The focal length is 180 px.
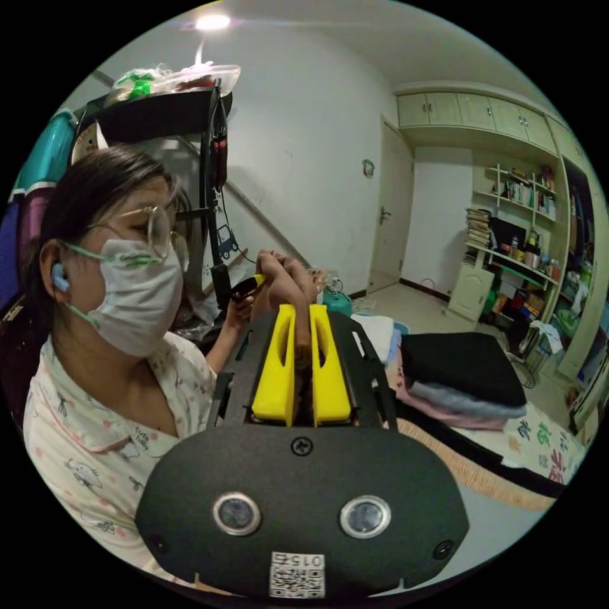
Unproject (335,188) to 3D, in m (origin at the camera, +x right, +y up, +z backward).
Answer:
(0.395, 1.402, -1.770)

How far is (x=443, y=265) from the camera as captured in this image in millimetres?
2728

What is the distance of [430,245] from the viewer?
2.83 m

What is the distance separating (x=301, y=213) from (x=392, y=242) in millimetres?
2112

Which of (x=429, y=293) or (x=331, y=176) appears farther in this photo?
(x=429, y=293)

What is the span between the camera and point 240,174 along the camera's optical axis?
1.19 m

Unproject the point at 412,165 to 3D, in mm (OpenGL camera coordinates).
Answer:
(2163, 2785, -2384)

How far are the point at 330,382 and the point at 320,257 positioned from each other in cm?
211.3

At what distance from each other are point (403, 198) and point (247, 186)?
2.89 meters

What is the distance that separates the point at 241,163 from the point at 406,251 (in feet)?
11.59

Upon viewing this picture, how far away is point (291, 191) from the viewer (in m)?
1.51

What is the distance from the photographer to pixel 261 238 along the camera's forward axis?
1548 mm

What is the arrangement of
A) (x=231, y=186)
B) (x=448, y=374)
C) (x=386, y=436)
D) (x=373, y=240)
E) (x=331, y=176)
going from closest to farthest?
1. (x=386, y=436)
2. (x=448, y=374)
3. (x=231, y=186)
4. (x=331, y=176)
5. (x=373, y=240)

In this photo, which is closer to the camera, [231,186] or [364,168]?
[231,186]

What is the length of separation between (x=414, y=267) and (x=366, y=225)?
1.78m

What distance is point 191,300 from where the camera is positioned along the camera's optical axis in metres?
1.11

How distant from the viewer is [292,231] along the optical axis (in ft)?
5.61

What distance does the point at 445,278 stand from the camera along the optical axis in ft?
9.05

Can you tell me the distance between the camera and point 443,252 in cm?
264.3

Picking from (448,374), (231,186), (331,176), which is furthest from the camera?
(331,176)

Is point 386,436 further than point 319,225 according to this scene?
No

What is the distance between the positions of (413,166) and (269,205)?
3235mm

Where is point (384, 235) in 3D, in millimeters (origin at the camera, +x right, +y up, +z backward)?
(1415, 1258, -2694)
